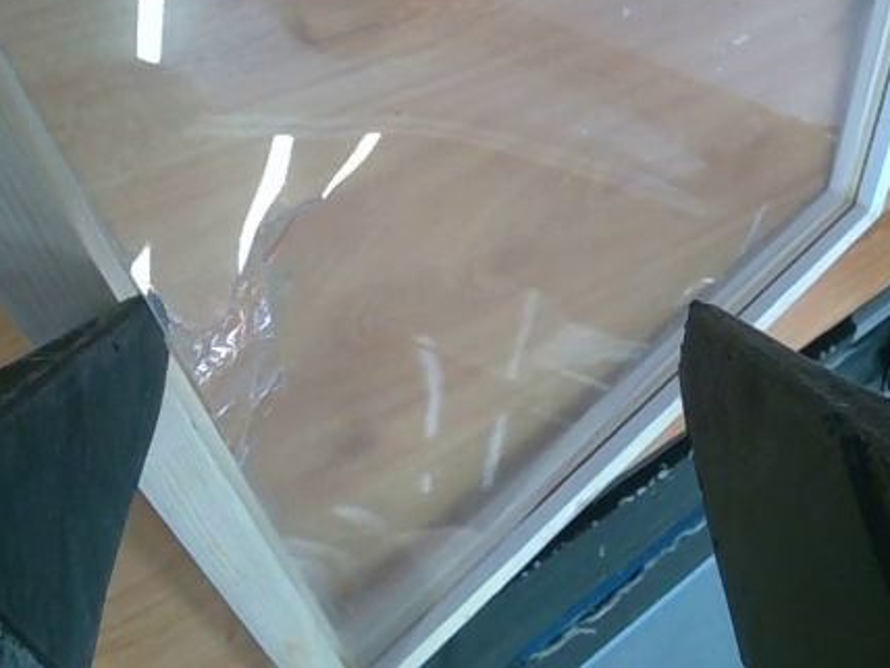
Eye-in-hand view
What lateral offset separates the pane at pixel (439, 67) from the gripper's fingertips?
Right: 0.4 centimetres
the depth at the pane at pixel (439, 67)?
24.3 centimetres
